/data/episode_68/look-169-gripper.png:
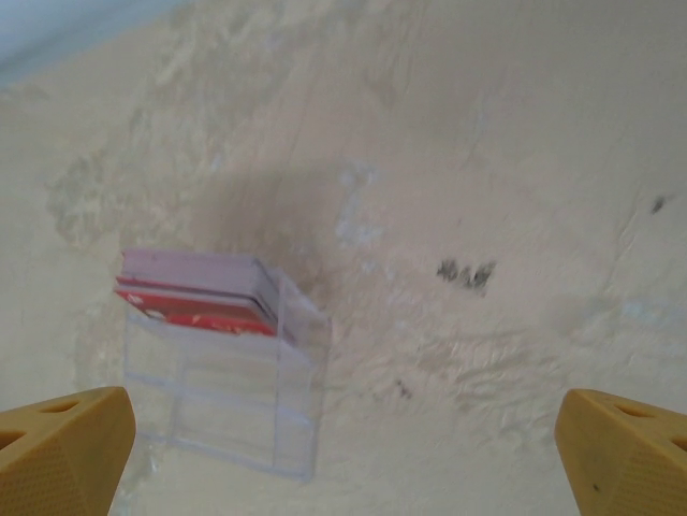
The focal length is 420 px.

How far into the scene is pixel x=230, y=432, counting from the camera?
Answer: 27 cm
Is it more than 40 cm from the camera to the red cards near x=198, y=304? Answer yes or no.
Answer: no
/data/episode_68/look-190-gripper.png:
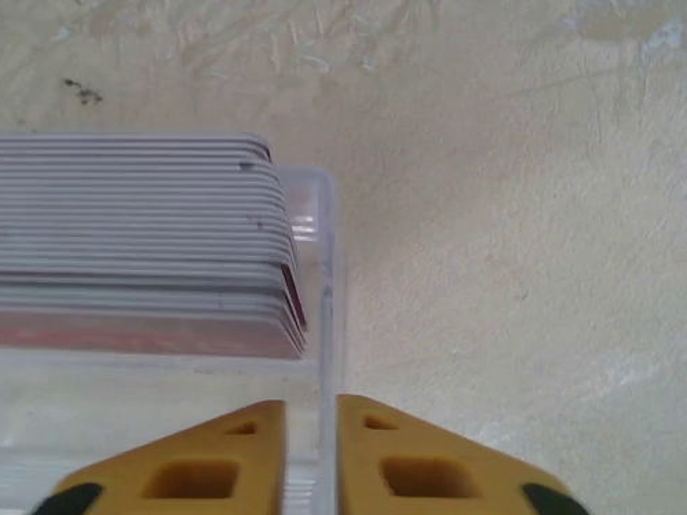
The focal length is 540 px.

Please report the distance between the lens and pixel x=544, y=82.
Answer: 14 cm
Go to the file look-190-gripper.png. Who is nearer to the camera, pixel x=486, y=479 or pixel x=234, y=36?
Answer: pixel x=486, y=479
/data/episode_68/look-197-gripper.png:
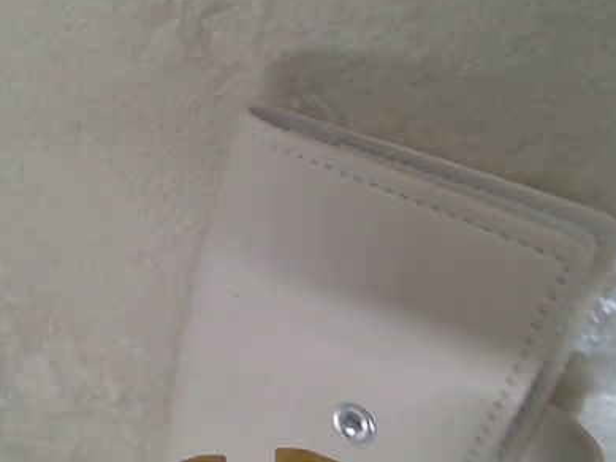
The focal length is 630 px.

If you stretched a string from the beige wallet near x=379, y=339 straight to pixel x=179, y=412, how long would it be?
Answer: 6 cm
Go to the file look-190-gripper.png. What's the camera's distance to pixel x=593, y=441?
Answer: 16 cm
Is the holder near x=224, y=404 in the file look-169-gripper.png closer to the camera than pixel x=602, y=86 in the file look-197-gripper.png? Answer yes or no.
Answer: no
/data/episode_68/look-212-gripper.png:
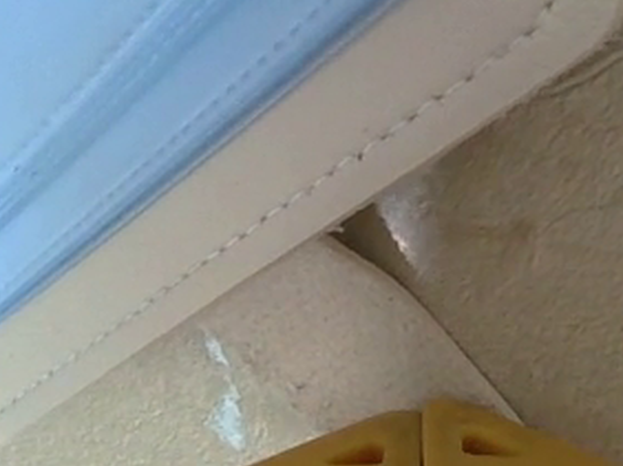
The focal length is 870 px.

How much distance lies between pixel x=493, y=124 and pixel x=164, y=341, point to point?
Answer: 5 cm
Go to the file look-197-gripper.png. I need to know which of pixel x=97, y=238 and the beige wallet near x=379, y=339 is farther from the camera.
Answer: pixel x=97, y=238
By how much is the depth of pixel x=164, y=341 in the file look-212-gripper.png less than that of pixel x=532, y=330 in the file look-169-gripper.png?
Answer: 11 cm
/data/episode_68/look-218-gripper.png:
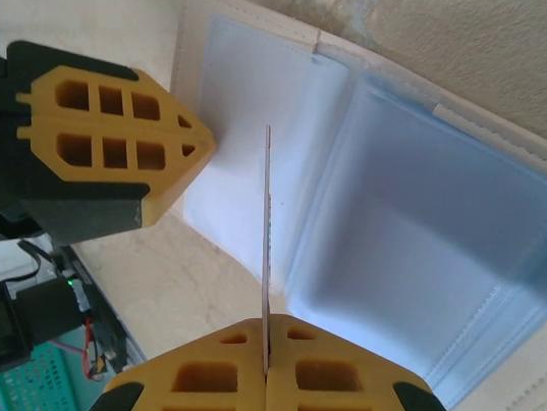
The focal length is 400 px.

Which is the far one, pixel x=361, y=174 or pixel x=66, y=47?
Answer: pixel x=66, y=47
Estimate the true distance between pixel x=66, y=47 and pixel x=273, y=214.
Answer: 25 cm
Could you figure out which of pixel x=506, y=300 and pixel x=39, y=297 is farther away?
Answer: pixel x=39, y=297
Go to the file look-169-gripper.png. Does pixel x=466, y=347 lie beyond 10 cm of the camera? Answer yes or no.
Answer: yes
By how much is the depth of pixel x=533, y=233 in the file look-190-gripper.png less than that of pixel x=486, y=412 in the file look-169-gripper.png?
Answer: 8 cm
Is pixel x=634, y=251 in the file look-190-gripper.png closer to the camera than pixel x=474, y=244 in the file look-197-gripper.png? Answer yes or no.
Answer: no
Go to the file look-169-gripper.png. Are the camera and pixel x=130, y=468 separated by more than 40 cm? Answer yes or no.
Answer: no
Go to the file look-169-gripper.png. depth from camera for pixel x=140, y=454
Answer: 29 cm
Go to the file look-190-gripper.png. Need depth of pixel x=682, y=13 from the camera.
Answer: 14 cm
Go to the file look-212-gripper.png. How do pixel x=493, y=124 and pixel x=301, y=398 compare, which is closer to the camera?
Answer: pixel x=493, y=124
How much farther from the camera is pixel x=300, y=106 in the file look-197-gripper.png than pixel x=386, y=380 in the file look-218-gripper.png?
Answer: 8 cm
